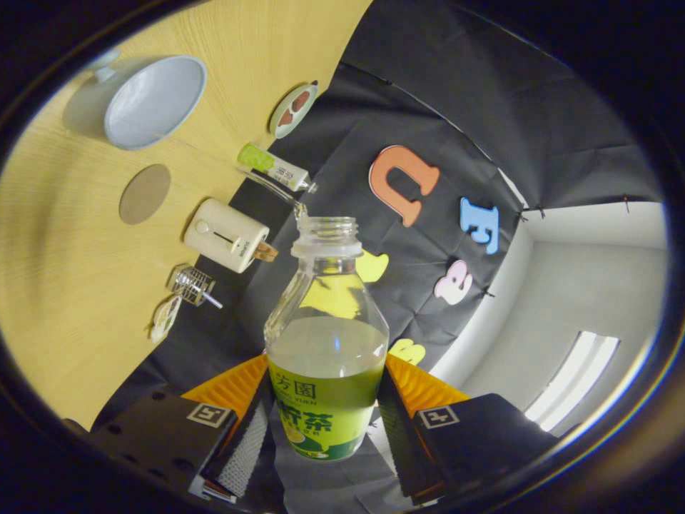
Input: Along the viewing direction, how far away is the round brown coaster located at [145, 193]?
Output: 25.6 centimeters
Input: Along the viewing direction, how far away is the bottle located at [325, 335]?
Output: 9.1 centimeters
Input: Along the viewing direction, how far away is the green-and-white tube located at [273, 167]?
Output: 47.8 centimeters
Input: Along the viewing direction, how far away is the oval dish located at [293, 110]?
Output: 55.1 centimeters
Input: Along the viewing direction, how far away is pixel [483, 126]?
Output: 72.4 centimeters
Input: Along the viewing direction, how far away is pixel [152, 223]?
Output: 33.2 centimeters
